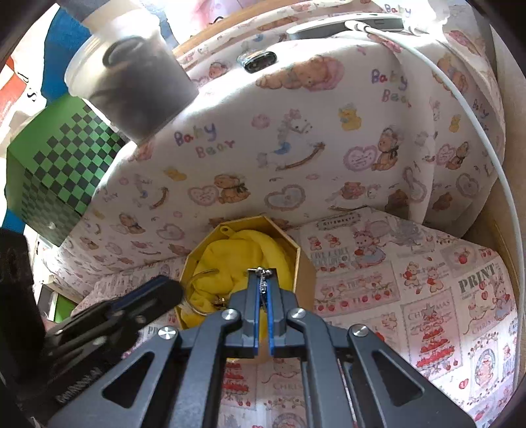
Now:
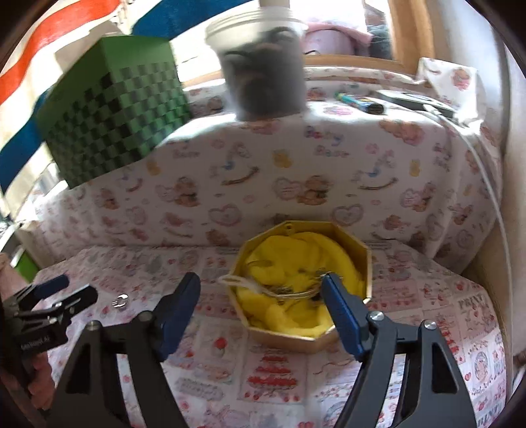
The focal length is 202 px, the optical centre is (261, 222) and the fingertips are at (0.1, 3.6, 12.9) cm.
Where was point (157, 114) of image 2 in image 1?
[83, 168]
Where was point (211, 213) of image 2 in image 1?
[159, 233]
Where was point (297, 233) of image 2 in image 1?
[236, 232]
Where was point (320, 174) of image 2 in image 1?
[222, 173]
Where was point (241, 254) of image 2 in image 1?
[186, 267]
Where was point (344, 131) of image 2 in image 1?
[213, 119]
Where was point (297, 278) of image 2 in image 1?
[242, 281]
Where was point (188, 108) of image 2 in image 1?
[117, 137]
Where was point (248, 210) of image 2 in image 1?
[184, 224]
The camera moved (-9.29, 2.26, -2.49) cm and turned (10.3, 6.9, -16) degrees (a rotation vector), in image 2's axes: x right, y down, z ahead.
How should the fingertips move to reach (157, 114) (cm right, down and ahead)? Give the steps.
Same point in image 1: (83, 168)
Lens distortion: too large to triangulate
Depth ~ 17.2 cm
Right of the camera ~ -11.1 cm
Down from the camera ~ -11.4 cm
From the fingertips = (right, down, depth) - fingertips = (-11.1, -11.4, 17.2) - (0.1, 3.6, 12.9) = (-11.2, -15.0, 4.3) cm
Between the fingers? no
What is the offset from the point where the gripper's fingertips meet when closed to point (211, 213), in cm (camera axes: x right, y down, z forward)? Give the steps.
Same point in image 1: (159, 233)
Lens distortion: too large to triangulate
Depth ~ 22.0 cm
Right of the camera ~ -5.6 cm
Down from the camera ~ -1.0 cm
From the fingertips = (right, down, depth) - fingertips = (-5.6, -1.0, 22.0) - (0.1, 3.6, 12.9) = (-5.7, -4.6, 9.1) cm
Between the fingers? no
